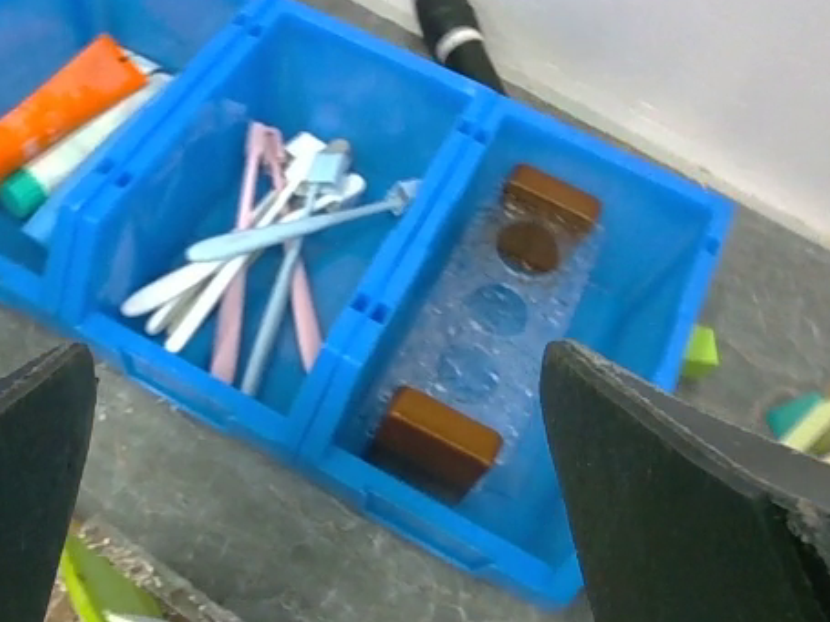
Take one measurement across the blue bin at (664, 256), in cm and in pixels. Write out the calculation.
True size: about 25.0 cm
Edges: (426, 545), (610, 146)
Size in the image = sqrt((610 - 426)^2 + (545 - 146)^2) = 439 px
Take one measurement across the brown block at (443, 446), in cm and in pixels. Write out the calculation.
True size: about 5.6 cm
Edges: (386, 417), (486, 469)
Size in the image = sqrt((486 - 386)^2 + (469 - 417)^2) = 113 px
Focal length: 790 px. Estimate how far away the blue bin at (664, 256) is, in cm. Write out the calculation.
Depth = focal length * true size / size in the image = 790 * 25.0 / 439 = 45.0 cm
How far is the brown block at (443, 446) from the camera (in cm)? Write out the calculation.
Depth = focal length * true size / size in the image = 790 * 5.6 / 113 = 39.2 cm
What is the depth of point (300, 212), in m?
0.519
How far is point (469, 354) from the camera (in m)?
0.431
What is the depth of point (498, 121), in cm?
46.5
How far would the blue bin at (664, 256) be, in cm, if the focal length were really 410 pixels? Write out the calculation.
Depth = focal length * true size / size in the image = 410 * 25.0 / 439 = 23.3 cm
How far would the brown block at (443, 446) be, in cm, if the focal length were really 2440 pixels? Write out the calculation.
Depth = focal length * true size / size in the image = 2440 * 5.6 / 113 = 120.9 cm
